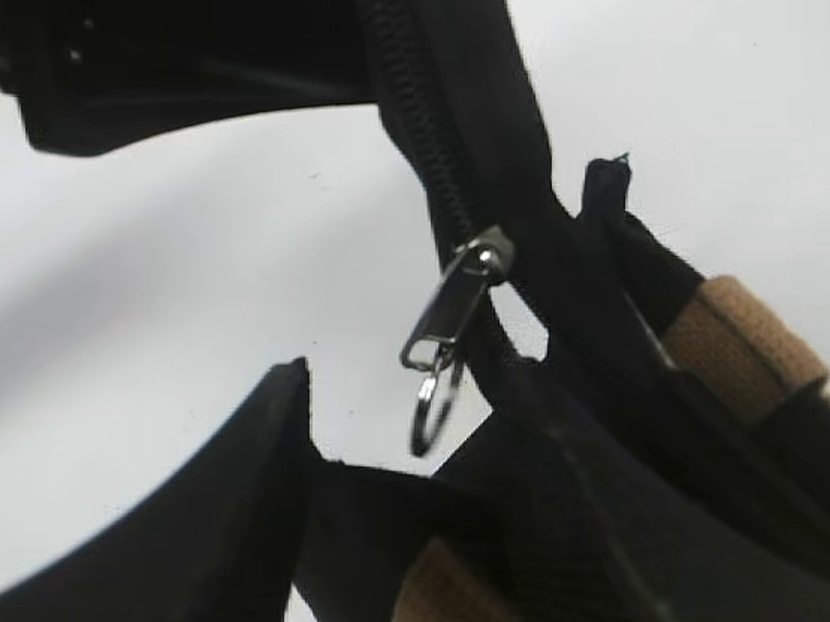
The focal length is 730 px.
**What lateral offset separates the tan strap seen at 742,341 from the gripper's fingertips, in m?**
right: 0.066

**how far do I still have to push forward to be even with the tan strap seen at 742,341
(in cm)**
2.3

